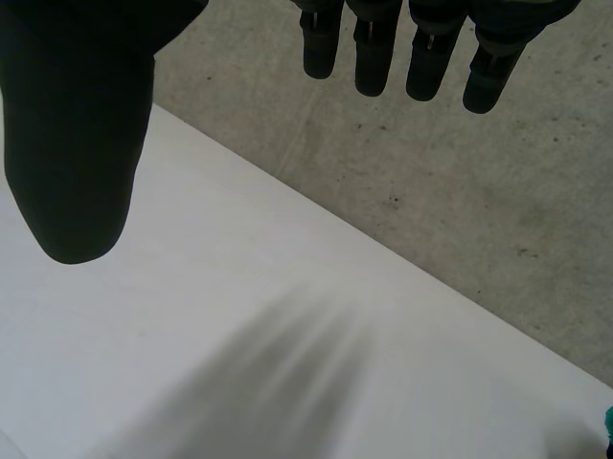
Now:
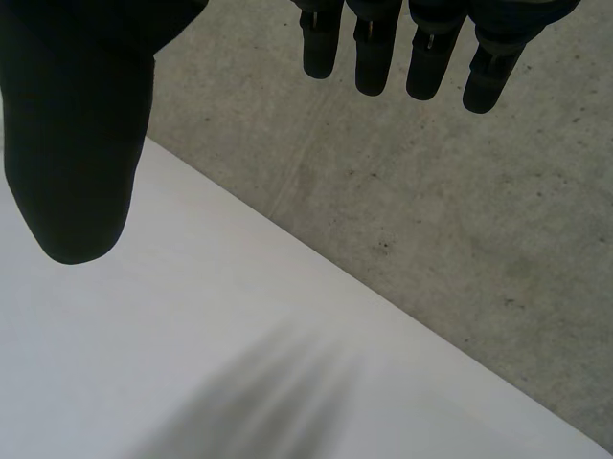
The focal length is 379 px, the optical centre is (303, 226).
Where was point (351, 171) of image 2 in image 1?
[359, 125]
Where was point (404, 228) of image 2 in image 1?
[415, 181]
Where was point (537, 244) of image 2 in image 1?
[552, 191]
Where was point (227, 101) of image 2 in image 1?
[228, 58]
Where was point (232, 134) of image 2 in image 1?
[235, 92]
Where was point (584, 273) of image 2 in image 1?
[601, 220]
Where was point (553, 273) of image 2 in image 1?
[568, 221]
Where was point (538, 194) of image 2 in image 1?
[554, 139]
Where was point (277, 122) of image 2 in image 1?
[281, 78]
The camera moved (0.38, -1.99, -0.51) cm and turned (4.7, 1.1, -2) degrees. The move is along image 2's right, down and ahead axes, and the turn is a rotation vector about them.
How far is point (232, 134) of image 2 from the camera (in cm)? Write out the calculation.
In image 1: (235, 92)
Lens distortion: small
Corrected for the turn = (235, 92) rotated by (-4.7, -1.1, 2) degrees = (233, 123)
Disparity in y = 123 - 134 = -11 px
Pixels from centre = 123 - 226 = -103 px
Depth = (focal length * move down - pixels from centre * move ahead) / disparity = (379 * (-1.99) - (-103) * (-0.51)) / (-11) = (-754.21 - 52.53) / (-11) = -806.74 / (-11) = 73.3 cm
